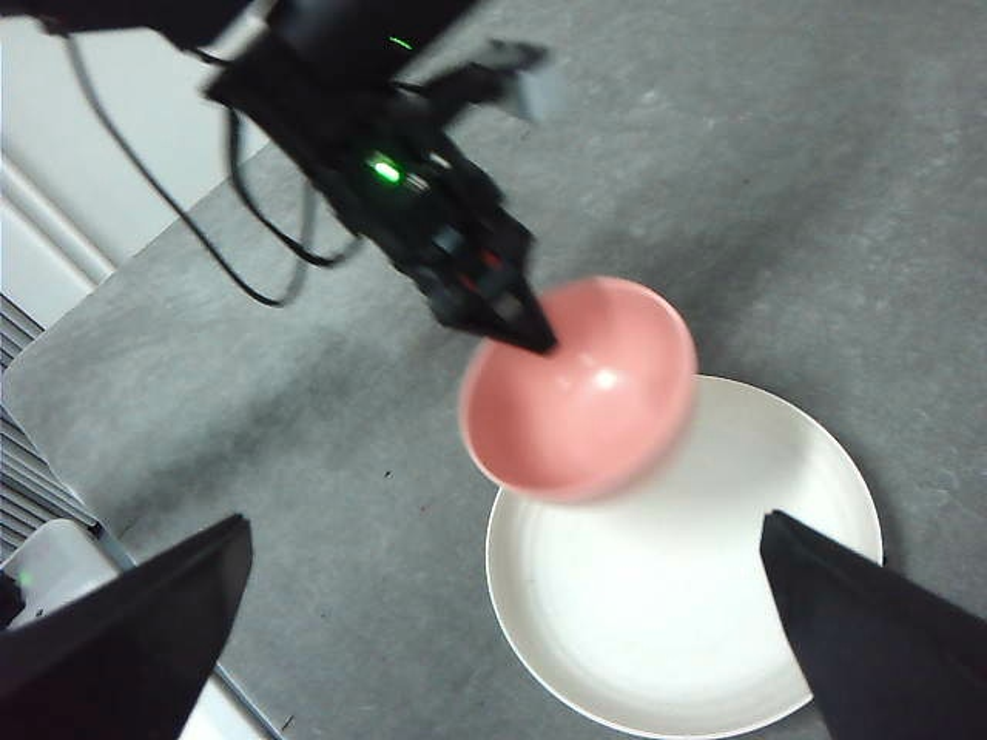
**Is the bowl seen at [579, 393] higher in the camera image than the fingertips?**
Yes

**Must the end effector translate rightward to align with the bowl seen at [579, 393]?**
Yes

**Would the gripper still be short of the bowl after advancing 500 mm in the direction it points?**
No

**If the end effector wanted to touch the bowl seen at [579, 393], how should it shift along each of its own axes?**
40 mm right, then 80 mm down, then 248 mm forward

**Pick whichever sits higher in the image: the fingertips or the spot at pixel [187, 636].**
The fingertips

